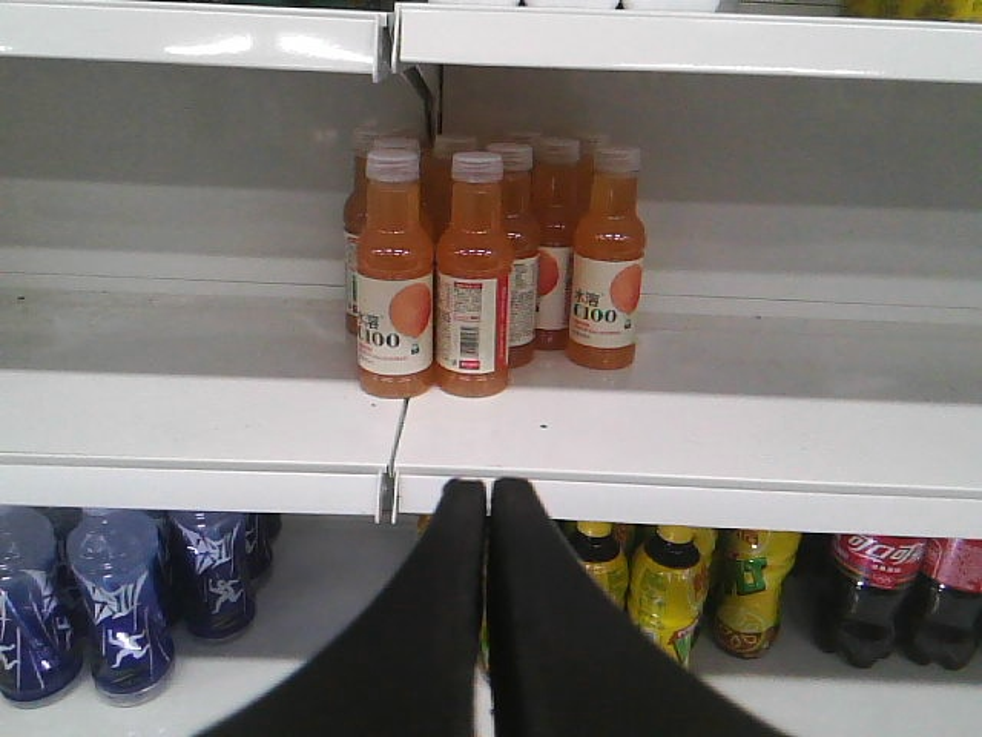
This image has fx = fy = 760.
1. Looking down the gripper's axis, how far ahead of the tips is the white shelving at column 438, row 34? Tell me briefly.
34.7 centimeters in the pointing direction.
2. Which way must you shift to be aligned with the white shelving at column 438, row 34: left or right? Tell me briefly.
Easy: left.
